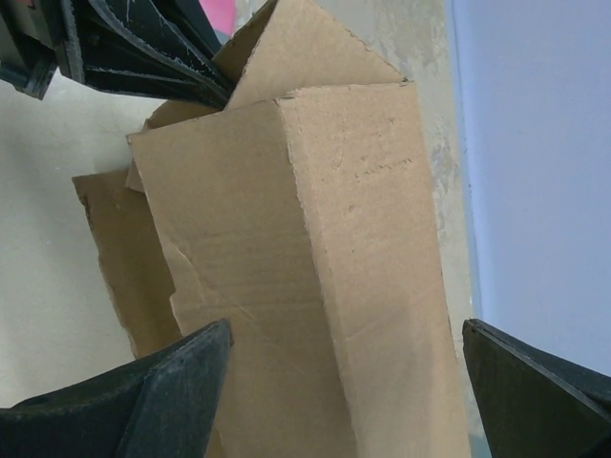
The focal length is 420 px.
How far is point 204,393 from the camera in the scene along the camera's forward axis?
12.0 centimetres

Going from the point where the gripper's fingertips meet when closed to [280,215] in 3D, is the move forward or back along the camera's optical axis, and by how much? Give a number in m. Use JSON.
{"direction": "back", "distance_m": 0.024}

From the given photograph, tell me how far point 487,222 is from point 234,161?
514 millimetres

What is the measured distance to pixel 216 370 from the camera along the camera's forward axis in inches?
5.11

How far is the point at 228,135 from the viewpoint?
0.411 ft

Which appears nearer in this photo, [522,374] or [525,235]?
[522,374]

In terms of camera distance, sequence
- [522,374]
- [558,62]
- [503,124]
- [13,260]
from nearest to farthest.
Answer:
1. [522,374]
2. [13,260]
3. [558,62]
4. [503,124]

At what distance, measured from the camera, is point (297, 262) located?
0.124 meters

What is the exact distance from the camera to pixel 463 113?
545 mm

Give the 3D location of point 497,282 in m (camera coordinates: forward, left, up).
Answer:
(0.563, -0.275, -0.077)

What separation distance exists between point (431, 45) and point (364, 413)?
19.39 inches

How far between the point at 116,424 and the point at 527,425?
8.4cm

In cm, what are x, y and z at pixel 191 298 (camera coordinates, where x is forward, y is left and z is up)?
(15.2, 4.0, -2.5)

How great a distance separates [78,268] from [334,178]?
293mm

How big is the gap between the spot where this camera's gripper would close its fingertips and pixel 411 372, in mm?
39

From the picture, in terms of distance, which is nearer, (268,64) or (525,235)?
(268,64)

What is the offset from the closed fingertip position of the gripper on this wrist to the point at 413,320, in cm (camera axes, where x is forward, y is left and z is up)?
(1.1, -2.7, -0.8)

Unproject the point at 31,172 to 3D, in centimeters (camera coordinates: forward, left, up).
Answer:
(33.2, 20.3, 4.2)

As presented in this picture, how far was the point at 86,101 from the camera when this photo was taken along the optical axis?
0.346 meters

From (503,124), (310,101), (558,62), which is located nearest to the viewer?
(310,101)

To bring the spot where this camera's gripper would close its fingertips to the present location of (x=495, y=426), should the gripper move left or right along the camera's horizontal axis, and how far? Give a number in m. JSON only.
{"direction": "right", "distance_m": 0.037}

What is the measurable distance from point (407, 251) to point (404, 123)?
0.050 metres

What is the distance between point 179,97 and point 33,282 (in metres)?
0.211

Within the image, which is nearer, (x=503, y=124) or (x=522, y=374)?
(x=522, y=374)

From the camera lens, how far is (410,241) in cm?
15.8

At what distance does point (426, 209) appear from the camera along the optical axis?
0.548 ft

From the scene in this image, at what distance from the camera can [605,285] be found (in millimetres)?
436
